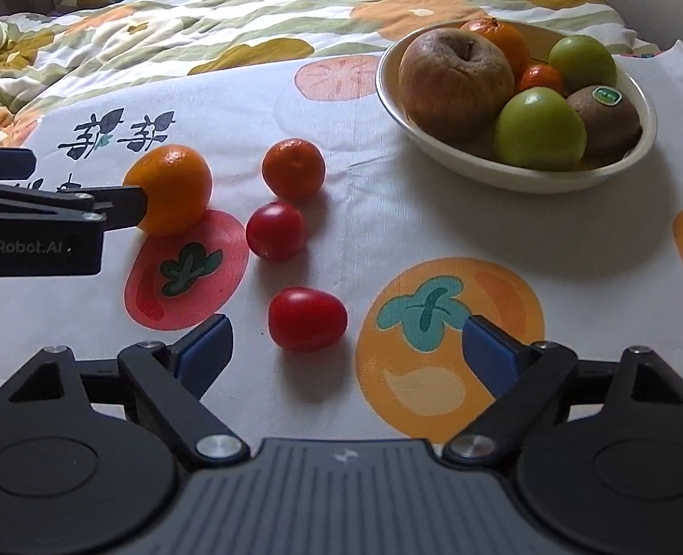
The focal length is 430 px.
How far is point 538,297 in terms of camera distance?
203mm

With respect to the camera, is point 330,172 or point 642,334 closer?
point 642,334

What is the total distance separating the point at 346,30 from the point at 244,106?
1.731 ft

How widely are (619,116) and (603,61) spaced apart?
5.8cm

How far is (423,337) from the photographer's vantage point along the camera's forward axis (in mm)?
201

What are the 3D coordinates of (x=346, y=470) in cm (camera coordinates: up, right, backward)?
(-2.8, 0.1, -5.7)

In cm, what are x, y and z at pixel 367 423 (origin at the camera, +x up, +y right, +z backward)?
(-6.4, 1.1, -18.1)

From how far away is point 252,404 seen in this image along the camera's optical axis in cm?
19.1

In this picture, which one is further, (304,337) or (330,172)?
(330,172)

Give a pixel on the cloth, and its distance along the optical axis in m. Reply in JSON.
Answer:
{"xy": [598, 240], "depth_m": 0.215}

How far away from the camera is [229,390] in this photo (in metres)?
0.196

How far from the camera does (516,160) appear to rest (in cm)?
20.9

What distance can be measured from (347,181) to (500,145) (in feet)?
0.313

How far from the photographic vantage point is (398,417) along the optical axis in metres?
0.181

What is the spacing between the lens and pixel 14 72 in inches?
31.89

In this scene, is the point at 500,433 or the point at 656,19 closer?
the point at 500,433

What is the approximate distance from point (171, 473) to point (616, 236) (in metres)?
0.249

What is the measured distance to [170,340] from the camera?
214mm
